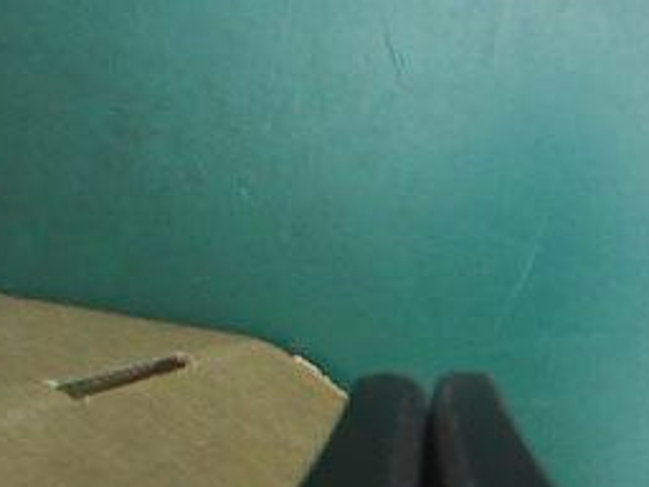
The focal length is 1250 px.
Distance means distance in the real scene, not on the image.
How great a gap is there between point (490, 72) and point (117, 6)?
88 millimetres

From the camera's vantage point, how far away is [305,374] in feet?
0.910

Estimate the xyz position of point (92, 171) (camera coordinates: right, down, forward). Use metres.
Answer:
(-0.054, -0.017, 0.295)

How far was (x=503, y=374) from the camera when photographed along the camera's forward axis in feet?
0.926

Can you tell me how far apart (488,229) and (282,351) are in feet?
0.177

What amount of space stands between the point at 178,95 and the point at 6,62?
1.65 inches

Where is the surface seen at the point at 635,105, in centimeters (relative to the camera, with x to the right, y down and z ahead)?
(6.9, -3.0, 27.1)

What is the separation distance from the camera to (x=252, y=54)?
0.937 feet

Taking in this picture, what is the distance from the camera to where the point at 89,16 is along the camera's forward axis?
292mm

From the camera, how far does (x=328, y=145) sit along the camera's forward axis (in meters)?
0.284

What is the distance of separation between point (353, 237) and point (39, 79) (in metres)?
0.082

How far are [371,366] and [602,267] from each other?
2.23 inches

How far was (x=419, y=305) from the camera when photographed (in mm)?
284

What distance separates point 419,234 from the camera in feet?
0.927

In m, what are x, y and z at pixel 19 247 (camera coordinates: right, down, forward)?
(-0.071, 0.000, 0.300)

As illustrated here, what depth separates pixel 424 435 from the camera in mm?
106

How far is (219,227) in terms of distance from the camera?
0.954 feet
